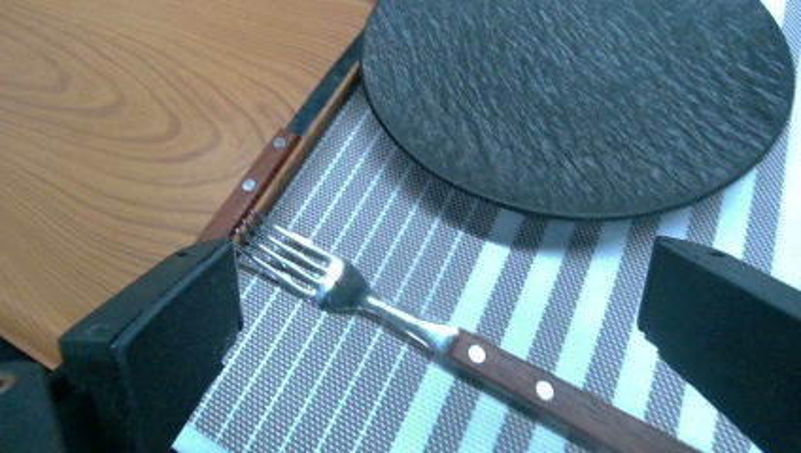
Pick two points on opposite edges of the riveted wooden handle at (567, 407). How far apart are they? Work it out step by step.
Actual span ≈ 1.4 cm
Endpoints: (559, 424), (577, 389)
Apparent span = √((577 − 559)² + (424 − 389)²) = 39 px
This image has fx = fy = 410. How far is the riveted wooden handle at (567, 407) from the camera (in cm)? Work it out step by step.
Distance from the camera = focal length × actual span / apparent span = 410 × 1.4 / 39 = 14.7 cm
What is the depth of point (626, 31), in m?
0.225
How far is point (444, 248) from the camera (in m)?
0.189
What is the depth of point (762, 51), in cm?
19.9
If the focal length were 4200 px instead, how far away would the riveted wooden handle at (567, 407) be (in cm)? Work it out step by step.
Distance from the camera = focal length × actual span / apparent span = 4200 × 1.4 / 39 = 150.8 cm
